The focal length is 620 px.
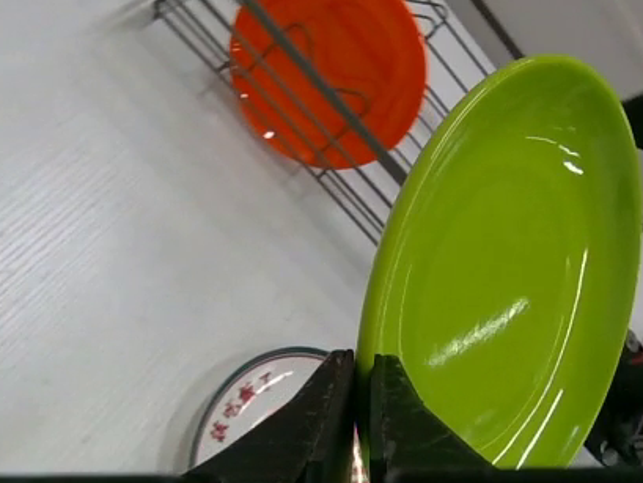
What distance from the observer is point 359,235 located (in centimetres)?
53.6

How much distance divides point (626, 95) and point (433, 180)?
2.427 feet

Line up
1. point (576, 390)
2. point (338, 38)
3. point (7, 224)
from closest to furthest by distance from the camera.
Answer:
1. point (576, 390)
2. point (7, 224)
3. point (338, 38)

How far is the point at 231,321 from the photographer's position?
435 millimetres

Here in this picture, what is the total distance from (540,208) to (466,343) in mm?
51

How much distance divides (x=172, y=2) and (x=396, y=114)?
0.199 m

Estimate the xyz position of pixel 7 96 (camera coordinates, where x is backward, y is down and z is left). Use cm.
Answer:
(-40.8, -8.8, 19.2)

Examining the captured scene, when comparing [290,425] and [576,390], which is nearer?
[290,425]

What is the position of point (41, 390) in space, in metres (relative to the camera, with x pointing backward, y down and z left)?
(-0.352, 0.084, 0.155)

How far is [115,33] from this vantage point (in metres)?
0.471

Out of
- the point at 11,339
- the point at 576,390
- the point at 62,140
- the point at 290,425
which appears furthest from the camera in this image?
the point at 62,140

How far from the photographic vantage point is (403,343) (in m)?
0.156

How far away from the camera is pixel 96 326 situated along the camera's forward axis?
1.254ft

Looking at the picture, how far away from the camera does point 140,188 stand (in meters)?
0.434

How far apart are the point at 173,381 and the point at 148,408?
2.3 cm

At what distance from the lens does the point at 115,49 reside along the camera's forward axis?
466 mm

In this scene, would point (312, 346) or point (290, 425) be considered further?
point (312, 346)

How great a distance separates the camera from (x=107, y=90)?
45.0cm

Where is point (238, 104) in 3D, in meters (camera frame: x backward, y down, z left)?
(-0.512, -0.108, 0.065)

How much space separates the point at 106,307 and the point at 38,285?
0.039 meters

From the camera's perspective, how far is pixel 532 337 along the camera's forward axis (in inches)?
7.88

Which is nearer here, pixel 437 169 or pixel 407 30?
pixel 437 169

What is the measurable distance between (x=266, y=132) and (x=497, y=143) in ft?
1.135
